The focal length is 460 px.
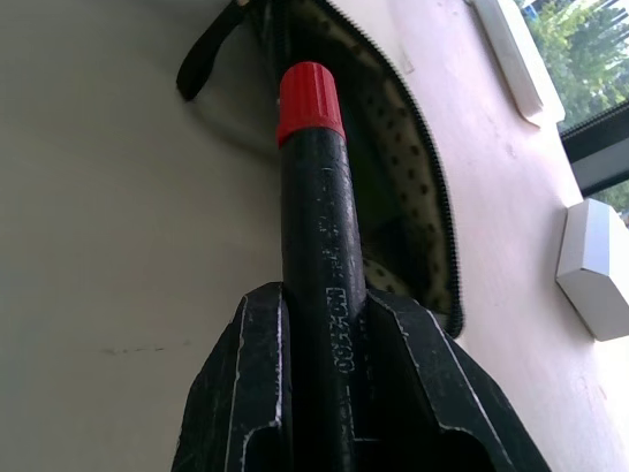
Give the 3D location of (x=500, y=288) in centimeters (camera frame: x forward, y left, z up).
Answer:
(35.0, -14.0, -4.0)

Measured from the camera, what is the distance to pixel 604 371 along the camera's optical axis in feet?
1.405

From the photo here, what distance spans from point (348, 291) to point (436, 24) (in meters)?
0.502

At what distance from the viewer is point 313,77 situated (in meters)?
0.118

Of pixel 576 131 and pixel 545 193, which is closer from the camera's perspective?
pixel 545 193

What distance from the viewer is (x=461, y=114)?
0.445 metres

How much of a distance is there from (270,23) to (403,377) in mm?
169

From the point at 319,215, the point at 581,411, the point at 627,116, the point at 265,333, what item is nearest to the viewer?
the point at 265,333

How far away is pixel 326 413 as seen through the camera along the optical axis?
0.067 metres

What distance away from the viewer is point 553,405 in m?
0.335

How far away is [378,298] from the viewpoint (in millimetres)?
84

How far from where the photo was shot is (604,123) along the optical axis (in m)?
0.819

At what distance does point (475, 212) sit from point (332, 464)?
34.0 cm

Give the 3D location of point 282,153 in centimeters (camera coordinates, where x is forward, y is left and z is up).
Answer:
(11.0, 0.8, 2.0)

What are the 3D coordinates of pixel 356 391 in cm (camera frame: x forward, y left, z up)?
(6.9, -0.6, -2.4)

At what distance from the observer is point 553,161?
59.5 centimetres

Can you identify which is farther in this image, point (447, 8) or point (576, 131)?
point (576, 131)

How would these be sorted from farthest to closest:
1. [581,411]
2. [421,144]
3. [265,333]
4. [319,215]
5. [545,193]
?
[545,193]
[581,411]
[421,144]
[319,215]
[265,333]

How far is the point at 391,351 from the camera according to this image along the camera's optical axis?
0.070 metres

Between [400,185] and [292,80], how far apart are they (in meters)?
0.091

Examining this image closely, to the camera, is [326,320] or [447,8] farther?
[447,8]

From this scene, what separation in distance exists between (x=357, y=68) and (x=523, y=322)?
0.254m

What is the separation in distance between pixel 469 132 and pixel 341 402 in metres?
0.415
